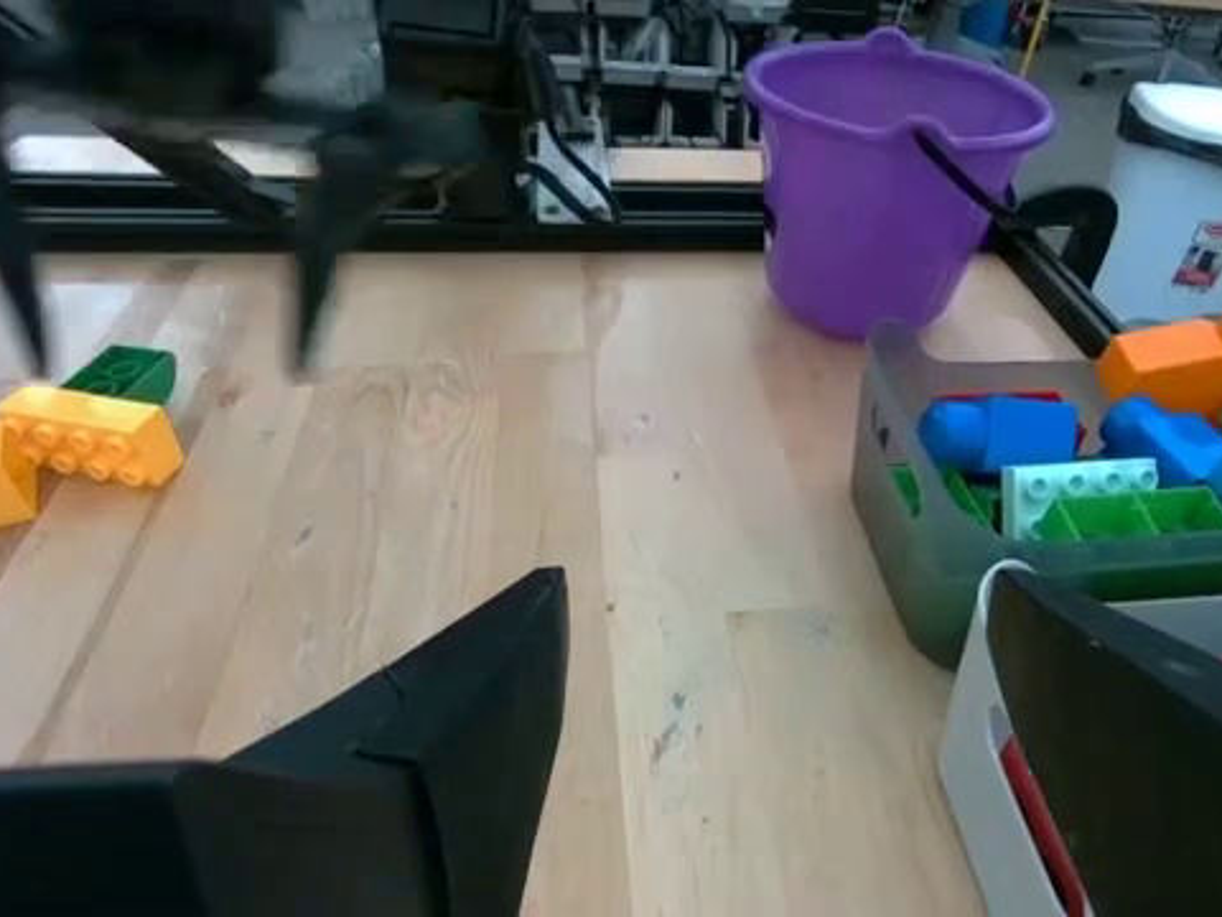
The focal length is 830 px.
To be centred horizontally in the shot, must the yellow brick near <100, 436> move to the right or to the left? -> right
is the yellow brick near <100, 436> less than 2 inches across -> yes
